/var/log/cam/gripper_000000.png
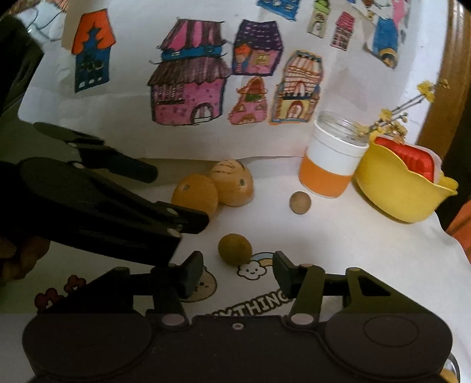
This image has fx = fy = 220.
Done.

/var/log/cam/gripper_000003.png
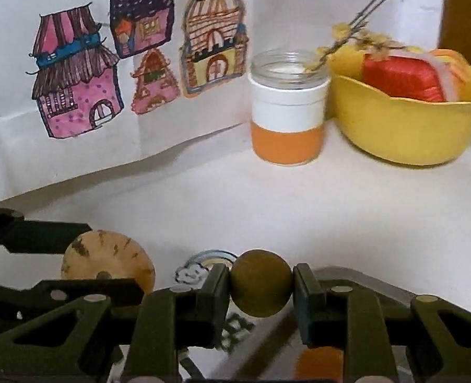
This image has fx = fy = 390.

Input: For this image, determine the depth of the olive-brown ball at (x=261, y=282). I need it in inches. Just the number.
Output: 5.3
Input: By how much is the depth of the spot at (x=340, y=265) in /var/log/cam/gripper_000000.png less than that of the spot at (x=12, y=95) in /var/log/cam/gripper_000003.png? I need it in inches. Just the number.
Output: 2.9
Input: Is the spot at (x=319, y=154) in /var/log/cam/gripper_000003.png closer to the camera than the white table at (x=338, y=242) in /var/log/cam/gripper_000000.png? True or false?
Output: false
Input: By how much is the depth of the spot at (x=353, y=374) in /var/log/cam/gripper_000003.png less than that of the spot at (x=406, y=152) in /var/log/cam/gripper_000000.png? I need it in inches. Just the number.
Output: 7.9
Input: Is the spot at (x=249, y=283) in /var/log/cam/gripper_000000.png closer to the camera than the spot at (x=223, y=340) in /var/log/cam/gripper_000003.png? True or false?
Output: true
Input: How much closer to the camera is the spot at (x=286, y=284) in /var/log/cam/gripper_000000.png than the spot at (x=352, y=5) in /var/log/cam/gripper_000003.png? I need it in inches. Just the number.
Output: 13.3
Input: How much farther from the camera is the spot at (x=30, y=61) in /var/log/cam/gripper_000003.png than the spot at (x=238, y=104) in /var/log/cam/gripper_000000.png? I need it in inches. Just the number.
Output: 2.2
